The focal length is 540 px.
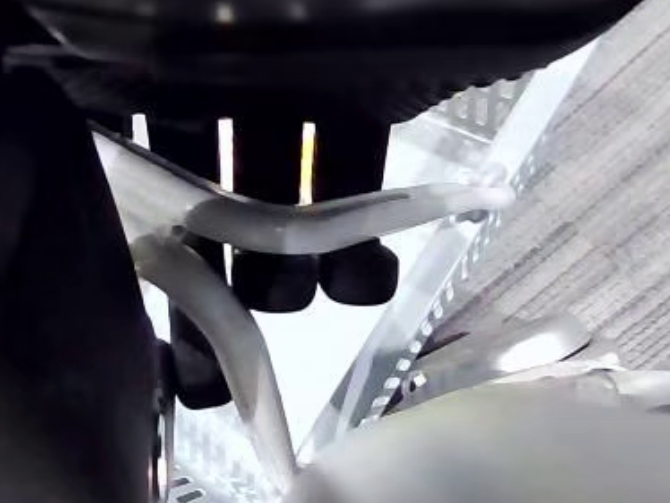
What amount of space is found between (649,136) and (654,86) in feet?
0.18

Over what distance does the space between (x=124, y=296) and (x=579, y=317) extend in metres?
0.63

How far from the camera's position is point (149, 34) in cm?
5.2

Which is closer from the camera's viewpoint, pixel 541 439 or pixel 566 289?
pixel 541 439

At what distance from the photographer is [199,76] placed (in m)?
0.06

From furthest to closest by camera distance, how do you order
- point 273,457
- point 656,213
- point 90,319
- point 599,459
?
point 656,213 → point 599,459 → point 273,457 → point 90,319

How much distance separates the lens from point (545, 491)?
140 millimetres

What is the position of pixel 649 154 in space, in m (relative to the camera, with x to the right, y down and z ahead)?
(0.330, -0.104, 0.600)

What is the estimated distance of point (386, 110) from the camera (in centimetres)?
7.9

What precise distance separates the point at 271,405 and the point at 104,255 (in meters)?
0.06

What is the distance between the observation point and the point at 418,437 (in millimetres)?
154

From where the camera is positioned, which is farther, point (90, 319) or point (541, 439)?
point (541, 439)

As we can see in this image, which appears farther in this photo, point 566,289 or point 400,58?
point 566,289

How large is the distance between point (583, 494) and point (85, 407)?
127mm

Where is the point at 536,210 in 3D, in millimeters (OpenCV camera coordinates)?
(222, -48, 625)

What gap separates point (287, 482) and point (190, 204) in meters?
0.07

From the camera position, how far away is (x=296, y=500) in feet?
0.40

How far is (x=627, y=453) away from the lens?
0.521 feet

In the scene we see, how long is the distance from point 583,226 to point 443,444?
529mm

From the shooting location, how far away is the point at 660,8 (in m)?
0.59

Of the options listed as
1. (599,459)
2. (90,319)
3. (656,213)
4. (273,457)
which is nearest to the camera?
(90,319)

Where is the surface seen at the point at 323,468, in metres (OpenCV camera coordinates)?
(-0.003, 0.047, 0.124)

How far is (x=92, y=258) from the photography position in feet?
0.17
